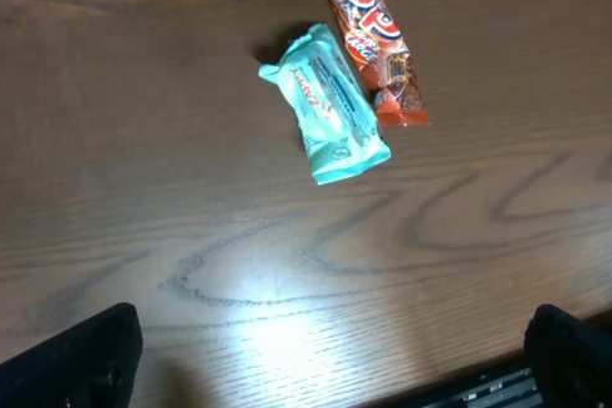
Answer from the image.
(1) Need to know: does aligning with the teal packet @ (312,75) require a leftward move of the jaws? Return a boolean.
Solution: true
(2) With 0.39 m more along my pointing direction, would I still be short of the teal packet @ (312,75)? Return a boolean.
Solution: false
